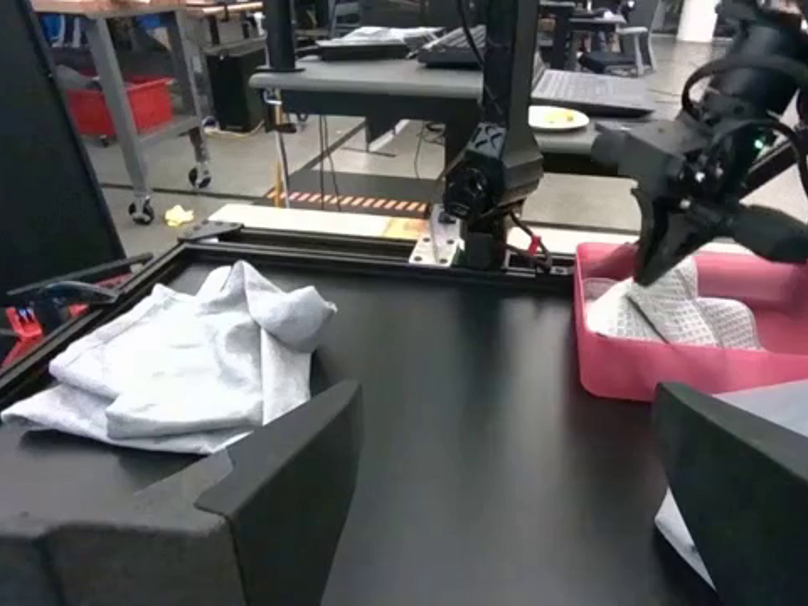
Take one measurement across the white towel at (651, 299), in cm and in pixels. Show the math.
Real size ≈ 13.4 cm
Edges: (598, 296), (745, 305)
Size in the image = √((745 - 598)² + (305 - 296)²) = 147 px
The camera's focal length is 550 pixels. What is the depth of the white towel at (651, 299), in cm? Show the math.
Depth = focal length · real size / size in the image = 550 · 13.4 / 147 = 50.1 cm
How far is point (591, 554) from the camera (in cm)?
34.6
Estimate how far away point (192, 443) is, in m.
0.40
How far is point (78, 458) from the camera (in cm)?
40.0
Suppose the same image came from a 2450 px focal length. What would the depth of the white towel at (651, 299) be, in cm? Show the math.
Depth = focal length · real size / size in the image = 2450 · 13.4 / 147 = 223.3 cm
